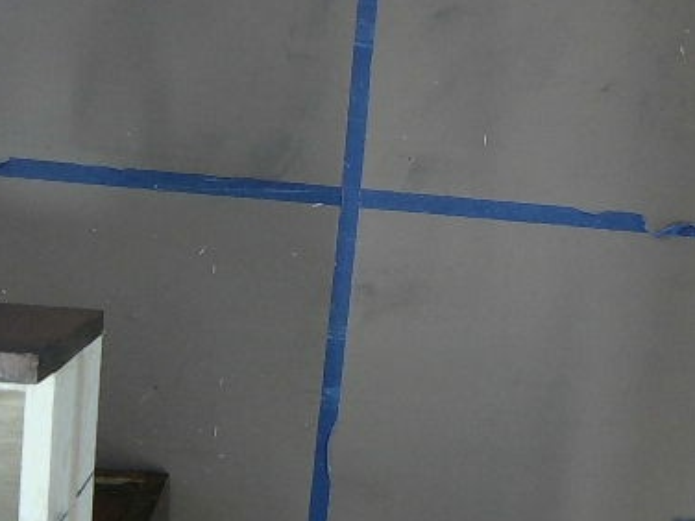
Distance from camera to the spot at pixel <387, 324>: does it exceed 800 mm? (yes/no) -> No.
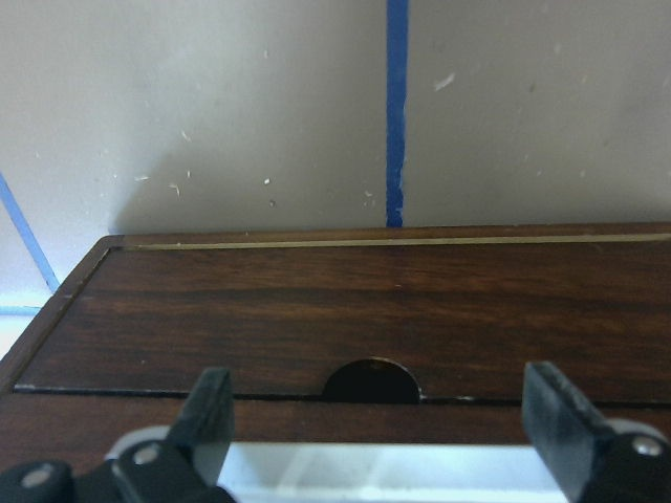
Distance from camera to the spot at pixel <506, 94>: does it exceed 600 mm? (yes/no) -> No.
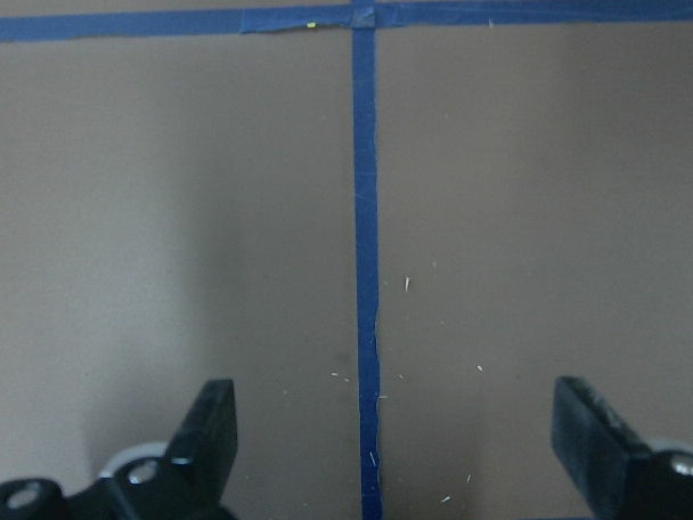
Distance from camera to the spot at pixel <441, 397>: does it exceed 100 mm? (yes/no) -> Yes.
